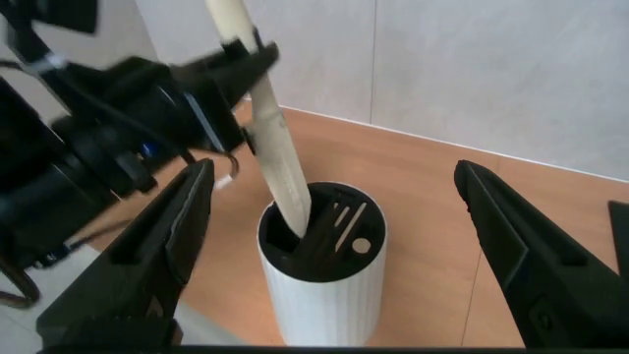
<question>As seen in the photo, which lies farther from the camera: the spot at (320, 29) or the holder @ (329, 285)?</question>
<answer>The spot at (320, 29).</answer>
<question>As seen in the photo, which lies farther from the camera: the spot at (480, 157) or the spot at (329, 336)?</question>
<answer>The spot at (480, 157).</answer>
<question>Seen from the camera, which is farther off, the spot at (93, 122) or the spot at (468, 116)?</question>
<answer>The spot at (468, 116).</answer>
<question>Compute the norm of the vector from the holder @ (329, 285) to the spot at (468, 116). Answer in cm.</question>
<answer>56.2cm.</answer>
